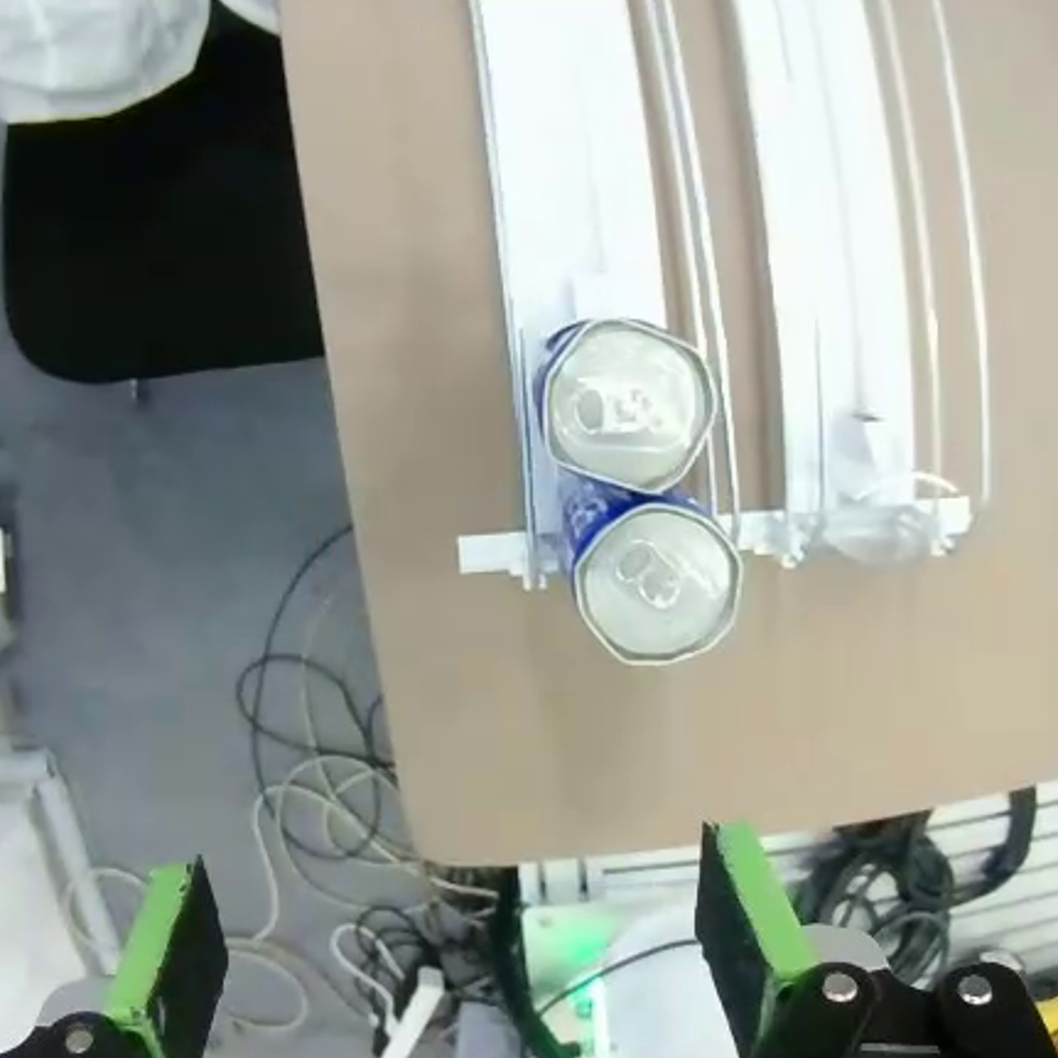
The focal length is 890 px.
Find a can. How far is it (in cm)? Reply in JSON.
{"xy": [624, 391], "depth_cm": 24.7}
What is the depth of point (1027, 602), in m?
0.39
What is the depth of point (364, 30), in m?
0.34
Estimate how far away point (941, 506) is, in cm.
37.8
